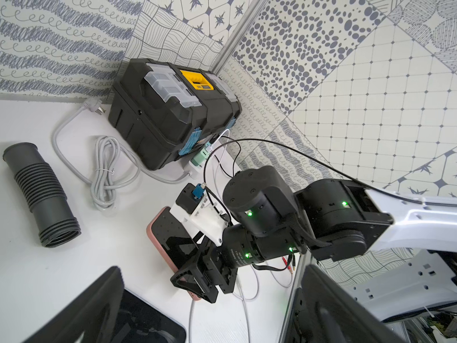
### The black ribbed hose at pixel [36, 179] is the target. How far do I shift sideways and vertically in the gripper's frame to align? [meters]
The in-plane displacement from the gripper axis to the black ribbed hose at pixel [36, 179] amounts to 0.267 m to the left and 0.059 m down.

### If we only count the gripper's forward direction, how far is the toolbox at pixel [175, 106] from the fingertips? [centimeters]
Roughly 35.4 cm ahead of the tips.

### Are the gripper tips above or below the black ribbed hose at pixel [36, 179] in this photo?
The gripper tips appear below the black ribbed hose at pixel [36, 179] in the photo.

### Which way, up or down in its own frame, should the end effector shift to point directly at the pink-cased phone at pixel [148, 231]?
To aim directly at the pink-cased phone at pixel [148, 231], the end effector must shift, in its own frame, down.

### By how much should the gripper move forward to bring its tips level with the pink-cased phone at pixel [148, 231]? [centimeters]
18.6 cm.

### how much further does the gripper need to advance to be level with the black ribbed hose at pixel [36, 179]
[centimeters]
Something like 19.0 cm.

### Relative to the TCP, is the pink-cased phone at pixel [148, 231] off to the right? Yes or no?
No

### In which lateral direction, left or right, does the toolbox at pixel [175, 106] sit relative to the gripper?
Left, that's it.

